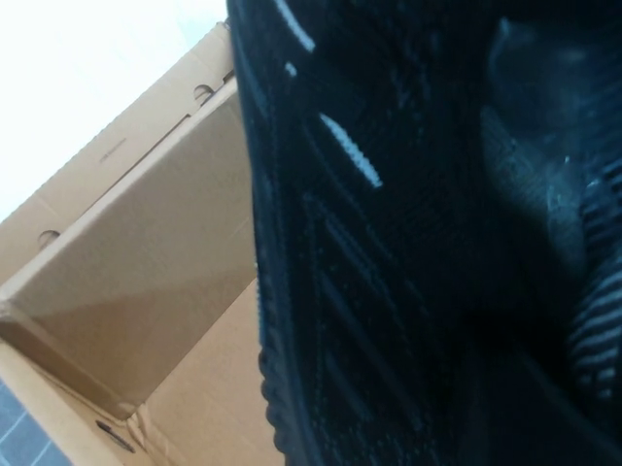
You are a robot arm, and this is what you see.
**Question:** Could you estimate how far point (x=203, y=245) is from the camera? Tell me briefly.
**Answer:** Estimated at 36.5 centimeters.

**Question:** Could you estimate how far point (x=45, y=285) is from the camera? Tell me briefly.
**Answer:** Estimated at 30.1 centimeters.

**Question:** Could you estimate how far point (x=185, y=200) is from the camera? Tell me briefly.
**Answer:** Estimated at 34.4 centimeters.

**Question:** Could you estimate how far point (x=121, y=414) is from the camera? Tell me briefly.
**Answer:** Estimated at 36.5 centimeters.

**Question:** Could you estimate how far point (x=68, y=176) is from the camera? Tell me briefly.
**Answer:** Estimated at 49.4 centimeters.

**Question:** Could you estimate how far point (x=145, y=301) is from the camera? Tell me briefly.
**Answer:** Estimated at 34.8 centimeters.

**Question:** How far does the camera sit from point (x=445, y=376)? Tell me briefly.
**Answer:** 15.3 centimeters or so.

